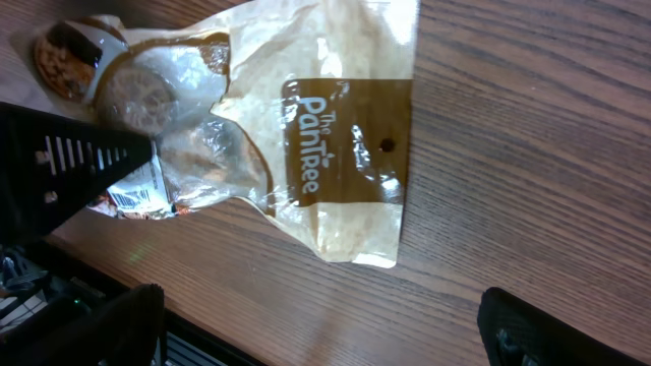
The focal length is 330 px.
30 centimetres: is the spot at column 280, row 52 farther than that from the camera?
Nope
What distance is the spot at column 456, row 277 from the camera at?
20.8 centimetres
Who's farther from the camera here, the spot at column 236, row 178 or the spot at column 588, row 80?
The spot at column 236, row 178
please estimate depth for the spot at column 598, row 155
15.2 centimetres
